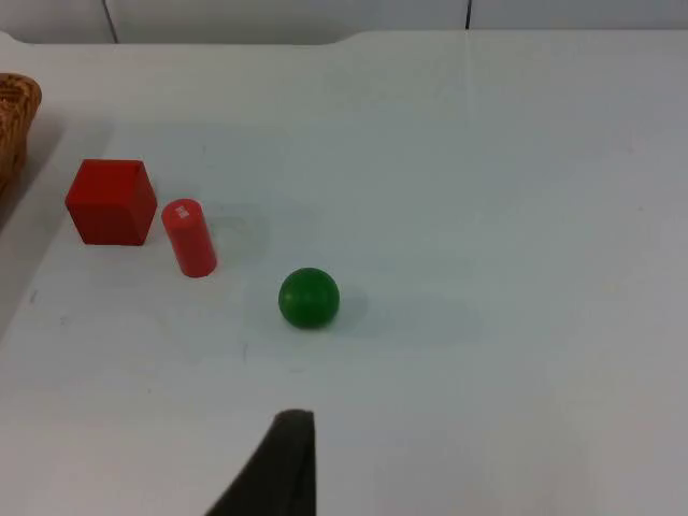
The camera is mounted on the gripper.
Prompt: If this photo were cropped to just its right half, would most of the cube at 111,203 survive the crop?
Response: No.

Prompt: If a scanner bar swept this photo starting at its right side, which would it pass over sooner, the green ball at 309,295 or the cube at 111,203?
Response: The green ball.

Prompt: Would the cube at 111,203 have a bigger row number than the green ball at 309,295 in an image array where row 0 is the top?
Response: No.

